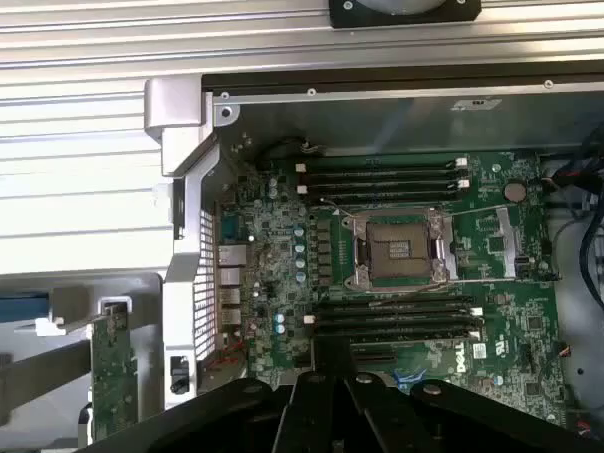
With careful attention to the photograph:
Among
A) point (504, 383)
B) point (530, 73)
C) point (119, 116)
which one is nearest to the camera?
point (530, 73)

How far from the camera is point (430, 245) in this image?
0.360m

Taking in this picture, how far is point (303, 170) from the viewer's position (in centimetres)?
35.5

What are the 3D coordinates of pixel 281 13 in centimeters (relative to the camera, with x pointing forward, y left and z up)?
(41.4, 2.2, 22.5)

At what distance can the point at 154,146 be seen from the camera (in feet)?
1.303

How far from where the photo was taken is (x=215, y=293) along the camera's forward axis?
0.320 m

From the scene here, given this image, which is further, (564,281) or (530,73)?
(564,281)

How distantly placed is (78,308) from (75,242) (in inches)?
2.60

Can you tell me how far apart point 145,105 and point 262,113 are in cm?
6.9

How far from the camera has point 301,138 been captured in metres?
0.320

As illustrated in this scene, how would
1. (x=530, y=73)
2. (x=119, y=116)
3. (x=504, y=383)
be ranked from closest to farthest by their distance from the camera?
1. (x=530, y=73)
2. (x=504, y=383)
3. (x=119, y=116)

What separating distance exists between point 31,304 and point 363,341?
28.2 centimetres

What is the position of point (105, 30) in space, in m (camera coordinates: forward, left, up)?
(0.415, 0.209, 0.209)

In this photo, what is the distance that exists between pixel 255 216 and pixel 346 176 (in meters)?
0.093

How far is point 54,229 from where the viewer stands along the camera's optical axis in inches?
15.39

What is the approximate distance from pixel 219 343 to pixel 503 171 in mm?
301

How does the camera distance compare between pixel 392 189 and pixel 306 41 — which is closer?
pixel 392 189

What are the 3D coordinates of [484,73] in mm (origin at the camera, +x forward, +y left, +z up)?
(229, -107, 89)

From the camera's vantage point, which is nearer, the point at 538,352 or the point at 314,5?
the point at 538,352

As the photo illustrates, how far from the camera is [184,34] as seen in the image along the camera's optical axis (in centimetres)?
41.2

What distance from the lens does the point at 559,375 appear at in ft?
1.144

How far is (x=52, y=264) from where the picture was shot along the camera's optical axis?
387 millimetres

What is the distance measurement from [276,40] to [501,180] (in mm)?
265
